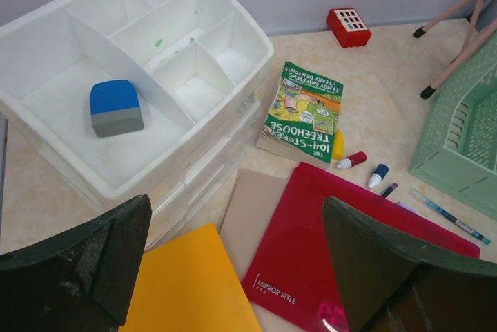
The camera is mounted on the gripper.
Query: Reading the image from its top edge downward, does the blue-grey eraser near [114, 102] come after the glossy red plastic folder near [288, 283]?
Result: no
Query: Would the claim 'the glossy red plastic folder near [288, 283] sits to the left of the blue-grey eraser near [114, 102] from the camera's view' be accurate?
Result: no
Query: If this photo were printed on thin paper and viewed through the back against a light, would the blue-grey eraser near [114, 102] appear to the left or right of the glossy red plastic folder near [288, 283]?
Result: right
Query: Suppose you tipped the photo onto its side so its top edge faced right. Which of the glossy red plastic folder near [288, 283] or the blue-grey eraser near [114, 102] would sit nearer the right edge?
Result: the blue-grey eraser
